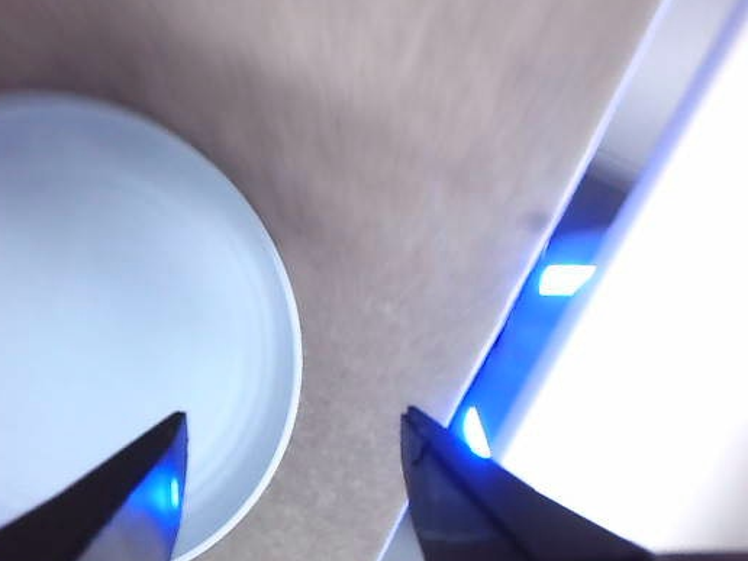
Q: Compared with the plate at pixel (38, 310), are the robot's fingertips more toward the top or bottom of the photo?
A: bottom
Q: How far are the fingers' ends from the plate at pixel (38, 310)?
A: 202 mm
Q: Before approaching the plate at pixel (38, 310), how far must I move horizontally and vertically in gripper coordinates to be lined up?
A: 113 mm left; 35 mm down
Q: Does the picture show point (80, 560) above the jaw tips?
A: no
